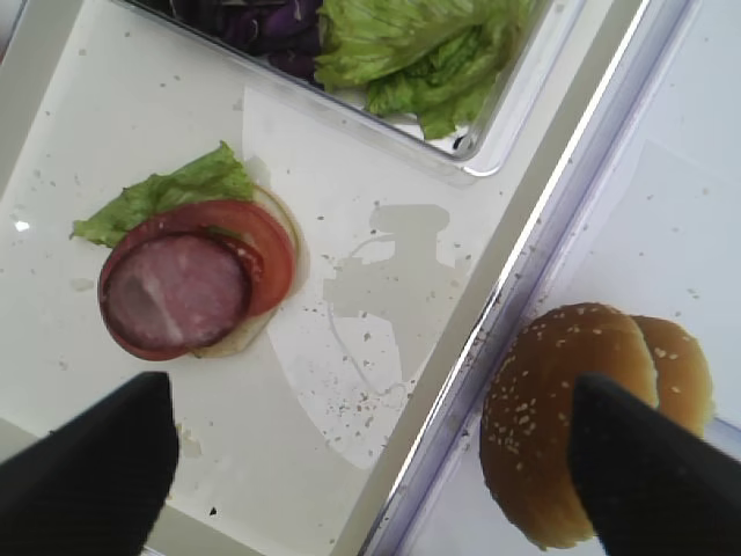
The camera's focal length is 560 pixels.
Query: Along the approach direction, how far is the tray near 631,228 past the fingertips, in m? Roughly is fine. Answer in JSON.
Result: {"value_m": 0.16}
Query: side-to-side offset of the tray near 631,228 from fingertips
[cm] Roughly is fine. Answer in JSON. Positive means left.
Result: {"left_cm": -13}
